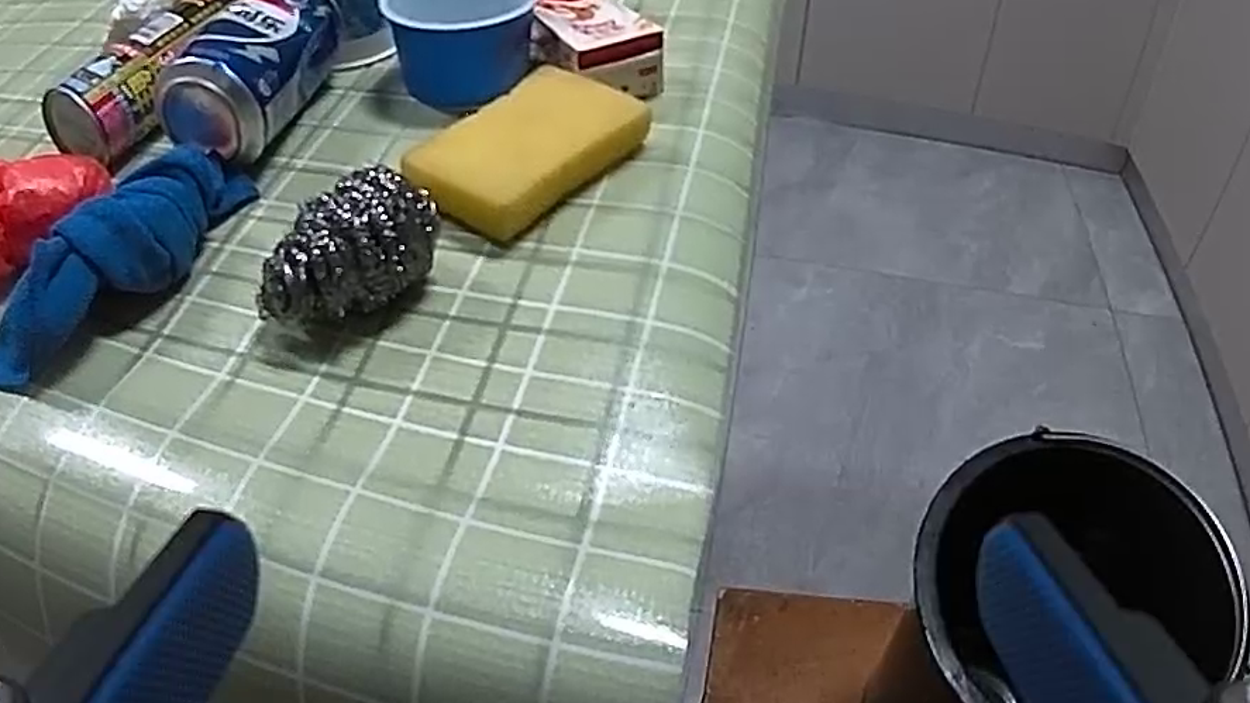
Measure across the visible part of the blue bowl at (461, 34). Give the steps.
True span ≈ 7.1 cm
Edges: (396, 55), (535, 16)
Span in the image = √((535 - 396)² + (55 - 16)²) = 144 px
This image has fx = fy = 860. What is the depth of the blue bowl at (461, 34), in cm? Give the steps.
Distance from the camera = focal length · true span / span in the image = 860 · 7.1 / 144 = 42.4 cm
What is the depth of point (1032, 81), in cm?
179.2
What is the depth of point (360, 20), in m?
0.448
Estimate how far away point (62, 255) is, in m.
0.279
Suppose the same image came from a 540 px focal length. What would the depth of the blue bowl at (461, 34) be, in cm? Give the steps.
Distance from the camera = focal length · true span / span in the image = 540 · 7.1 / 144 = 26.6 cm
